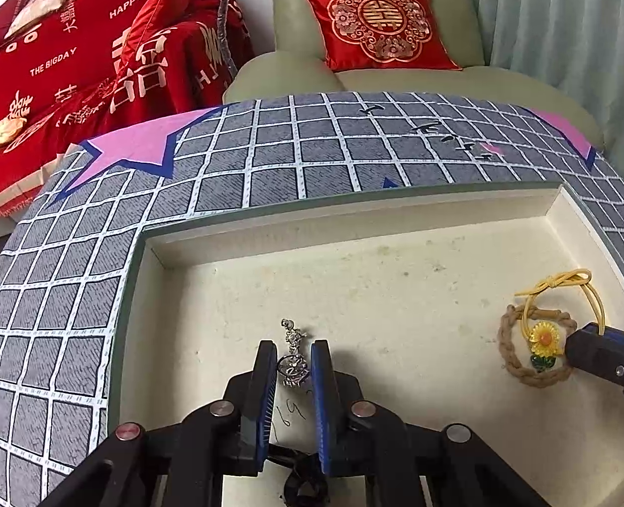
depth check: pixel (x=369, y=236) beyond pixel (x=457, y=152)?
Nope.
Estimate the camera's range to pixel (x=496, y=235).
17.9 cm.
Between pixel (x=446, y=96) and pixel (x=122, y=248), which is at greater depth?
I think pixel (x=446, y=96).
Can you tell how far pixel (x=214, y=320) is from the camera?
About 14.7 cm from the camera.
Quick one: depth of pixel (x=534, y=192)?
Close to 17.2 cm.
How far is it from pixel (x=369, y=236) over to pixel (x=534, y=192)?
About 12.8 cm, straight-line.
